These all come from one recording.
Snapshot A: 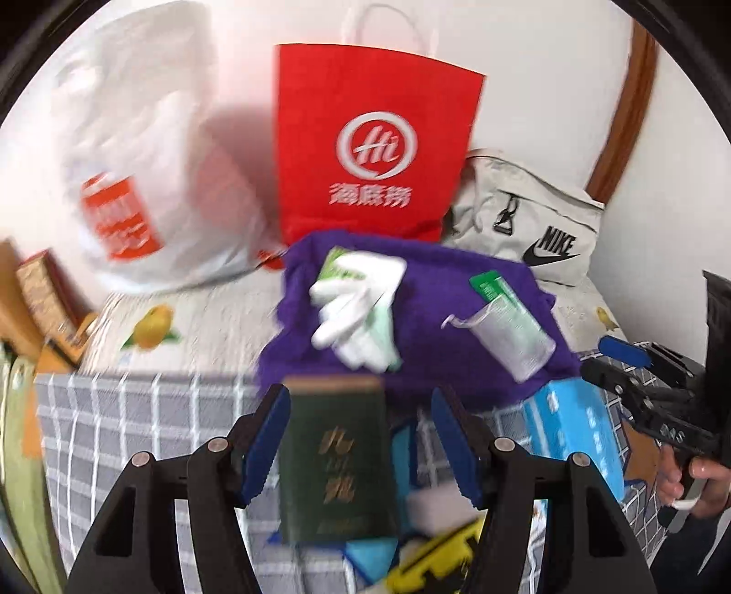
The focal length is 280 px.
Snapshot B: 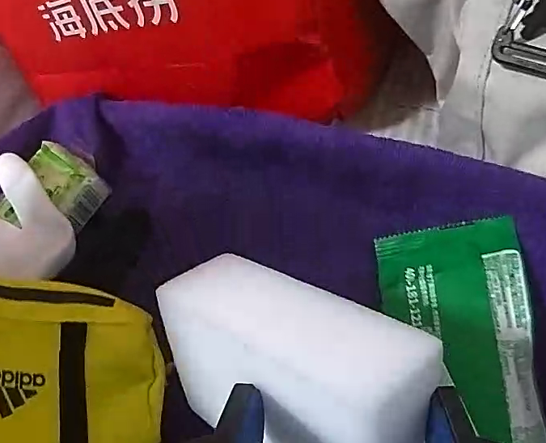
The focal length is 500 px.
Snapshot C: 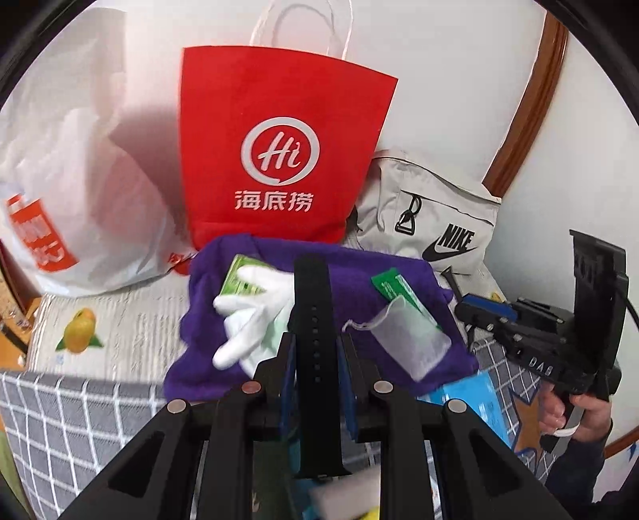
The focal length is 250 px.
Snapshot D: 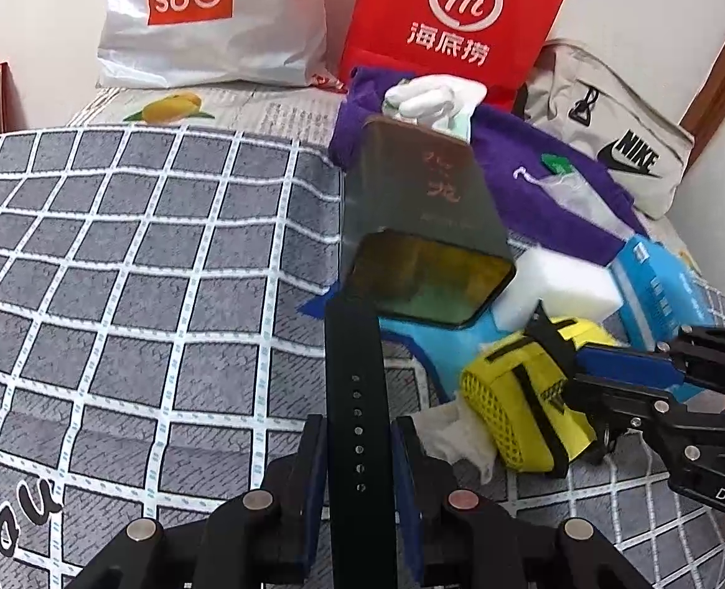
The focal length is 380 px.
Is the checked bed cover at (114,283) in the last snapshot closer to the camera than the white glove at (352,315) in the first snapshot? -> Yes
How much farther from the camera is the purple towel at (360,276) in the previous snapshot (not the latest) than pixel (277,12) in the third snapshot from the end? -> 161 mm
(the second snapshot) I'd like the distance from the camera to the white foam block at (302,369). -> Approx. 104 mm
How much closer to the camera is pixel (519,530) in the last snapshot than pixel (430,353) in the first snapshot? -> 224 mm
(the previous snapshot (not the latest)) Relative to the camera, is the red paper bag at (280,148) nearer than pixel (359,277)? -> Yes
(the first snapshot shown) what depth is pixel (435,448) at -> Approx. 233 mm
